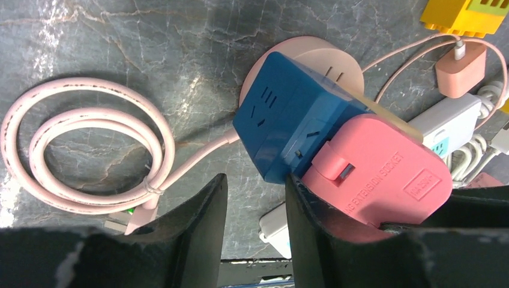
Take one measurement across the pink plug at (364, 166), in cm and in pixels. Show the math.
Actual size ≈ 6.5 cm
Edge pixels: (326, 143), (435, 210)
Size in pixels = √((435 − 326)² + (210 − 143)²) = 128 px
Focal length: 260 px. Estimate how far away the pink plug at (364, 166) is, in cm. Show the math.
Depth = focal length × actual size / size in pixels = 260 × 6.5 / 128 = 13.2 cm
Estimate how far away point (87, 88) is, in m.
0.156
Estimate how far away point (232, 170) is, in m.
0.251
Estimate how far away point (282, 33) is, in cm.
19.0
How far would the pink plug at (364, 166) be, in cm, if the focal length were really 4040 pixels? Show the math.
Depth = focal length × actual size / size in pixels = 4040 × 6.5 / 128 = 205.2 cm
